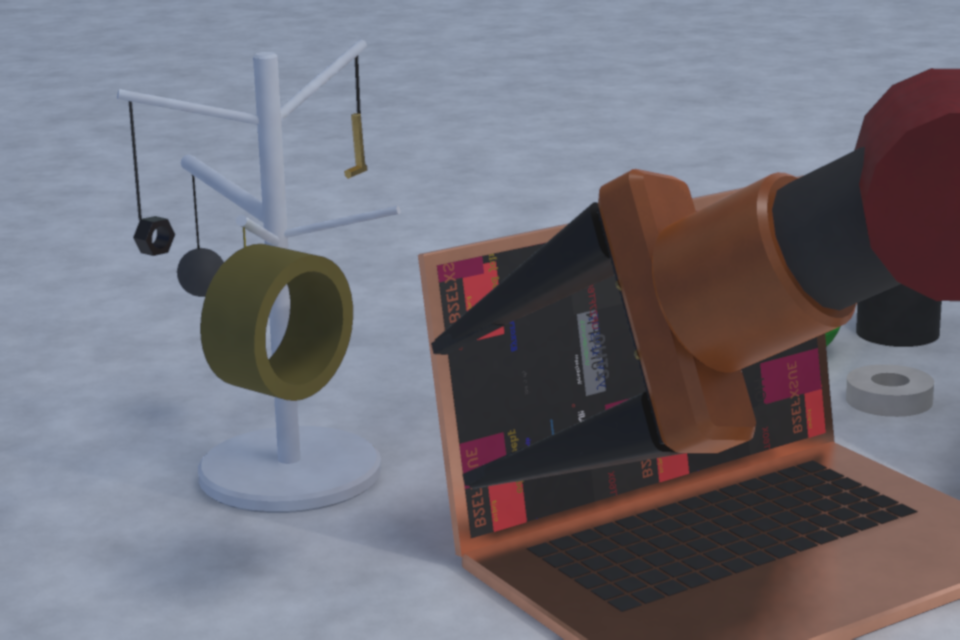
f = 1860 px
the laptop at (675,520) ↔ the nut at (146,235) distance - 0.43 m
Euclidean the hex key at (358,148)–the surface at (541,185) - 0.82 m
point-to-point distance the surface at (860,150)–the surface at (790,601) - 0.51 m
the laptop at (675,520) distance to camera - 1.33 m
the surface at (860,150) vs the hex key at (358,148) nearer - the surface at (860,150)
the surface at (279,489) camera distance - 1.39 m
lens-to-surface at (457,402) distance - 1.27 m
direct distance the surface at (279,489)–the surface at (818,322) - 0.68 m
